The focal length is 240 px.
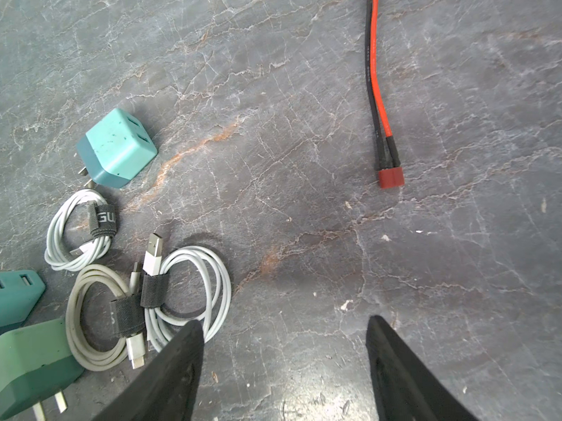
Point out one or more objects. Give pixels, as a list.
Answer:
- red-and-black wire [377, 91]

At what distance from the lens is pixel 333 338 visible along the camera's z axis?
150 mm

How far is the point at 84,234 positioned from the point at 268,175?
0.561 ft

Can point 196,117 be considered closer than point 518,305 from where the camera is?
No

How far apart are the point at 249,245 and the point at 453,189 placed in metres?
0.14

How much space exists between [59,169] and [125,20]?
14.9 cm

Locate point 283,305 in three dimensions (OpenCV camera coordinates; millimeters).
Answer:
(2, 59, 160)

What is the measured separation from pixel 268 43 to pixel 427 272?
19.3 cm

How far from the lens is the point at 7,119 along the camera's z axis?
0.25m

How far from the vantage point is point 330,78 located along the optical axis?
17.0cm

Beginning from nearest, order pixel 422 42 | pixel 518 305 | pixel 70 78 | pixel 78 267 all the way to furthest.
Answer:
pixel 518 305 < pixel 422 42 < pixel 78 267 < pixel 70 78

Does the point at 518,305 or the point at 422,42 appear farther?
the point at 422,42

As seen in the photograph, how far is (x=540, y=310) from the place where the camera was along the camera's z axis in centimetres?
12.8

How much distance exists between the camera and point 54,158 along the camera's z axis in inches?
8.92

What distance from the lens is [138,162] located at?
0.19 meters

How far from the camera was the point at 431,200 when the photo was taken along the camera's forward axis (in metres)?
0.15

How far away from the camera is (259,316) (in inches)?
6.41

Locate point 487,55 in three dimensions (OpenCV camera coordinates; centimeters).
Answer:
(13.2, -9.3, 14.8)
